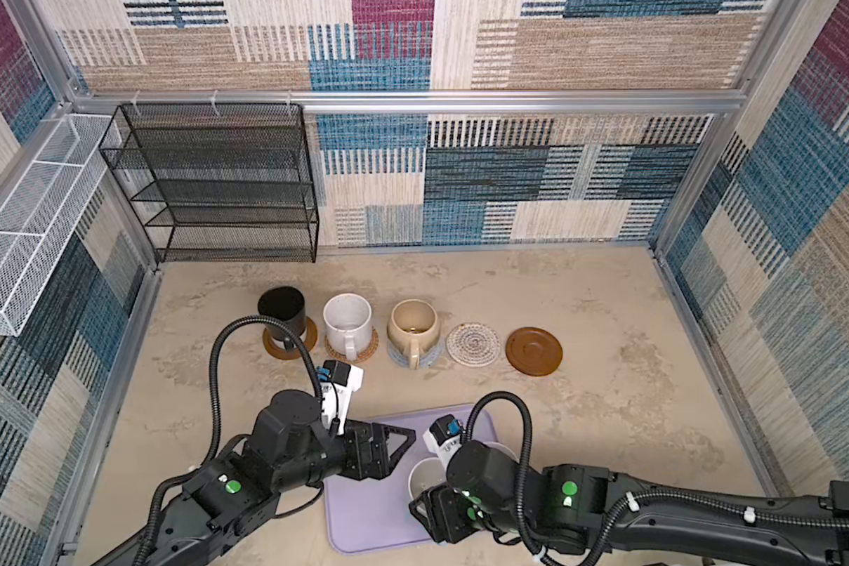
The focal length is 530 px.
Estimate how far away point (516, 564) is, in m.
0.813
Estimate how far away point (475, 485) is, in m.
0.569
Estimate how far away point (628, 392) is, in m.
0.996
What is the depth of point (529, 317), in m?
1.118
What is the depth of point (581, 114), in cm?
101.9
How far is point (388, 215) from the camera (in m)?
1.197
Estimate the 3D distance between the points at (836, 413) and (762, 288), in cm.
24.0
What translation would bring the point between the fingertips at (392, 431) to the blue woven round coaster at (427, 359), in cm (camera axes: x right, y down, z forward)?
7.0, -7.1, 28.5
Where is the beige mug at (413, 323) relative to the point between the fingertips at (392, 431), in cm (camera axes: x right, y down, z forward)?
4.4, -14.1, 28.5
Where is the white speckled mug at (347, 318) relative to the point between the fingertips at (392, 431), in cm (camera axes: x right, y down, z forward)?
-8.6, -15.0, 28.8
